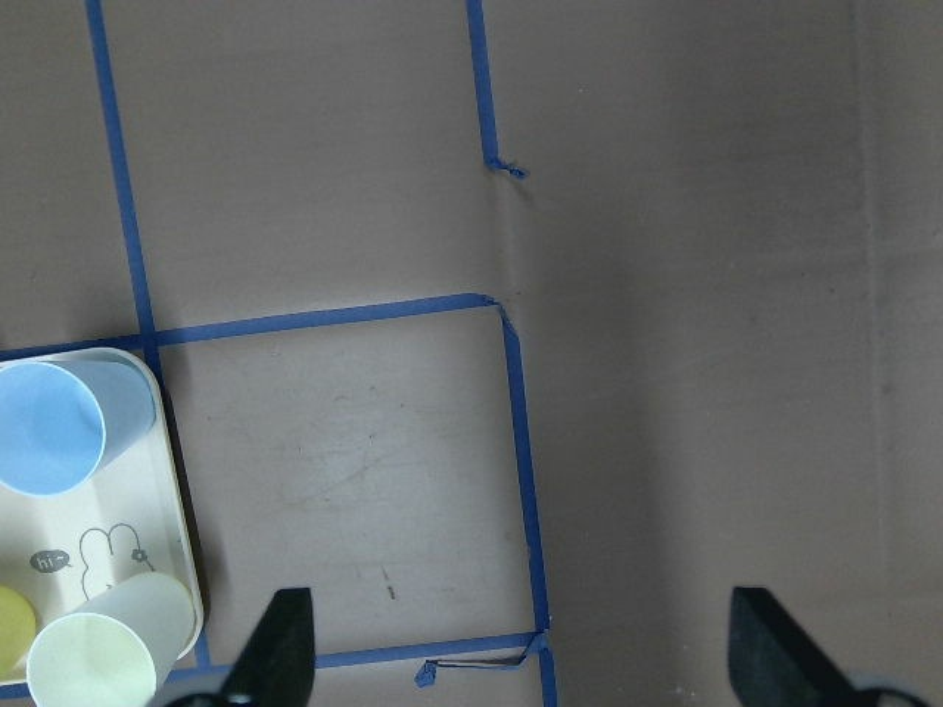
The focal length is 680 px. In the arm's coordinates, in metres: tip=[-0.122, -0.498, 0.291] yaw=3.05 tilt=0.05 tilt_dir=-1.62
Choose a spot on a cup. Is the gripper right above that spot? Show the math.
Cup: at (69, 413)
Spot straight below the gripper: (498, 413)
Gap right in the picture ≈ -0.282 m
Gap up in the picture ≈ 0.009 m
Picture right, in the arm's axes = (cos(yaw), sin(yaw)) = (cos(3.05), sin(3.05)) = (-0.996, 0.091)
Picture up, in the arm's axes = (-sin(yaw), cos(yaw)) = (-0.091, -0.996)
Move = gap right * picture right + gap up * picture up = -0.282 * (-0.996, 0.091) + 0.009 * (-0.091, -0.996) = (0.280, -0.035) m
Goal = tip + move = (-0.122, -0.498) + (0.280, -0.035) = (0.158, -0.533) m
Distance to move = sqrt(0.280^2 + (-0.035)^2) = 0.282 m
Lined up (within 0.02 m)? 0.282 >= 0.02, so no
